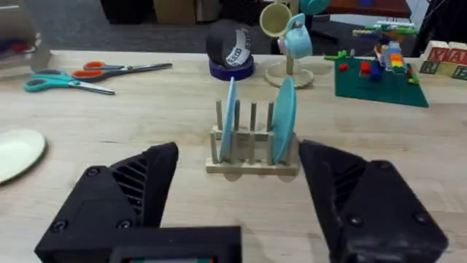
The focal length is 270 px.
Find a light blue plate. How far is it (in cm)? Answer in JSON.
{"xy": [281, 139], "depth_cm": 32.8}
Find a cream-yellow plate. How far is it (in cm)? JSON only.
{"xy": [22, 142], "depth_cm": 42.2}
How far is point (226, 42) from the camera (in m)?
0.523
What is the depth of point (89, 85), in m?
0.538
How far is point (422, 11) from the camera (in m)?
2.221
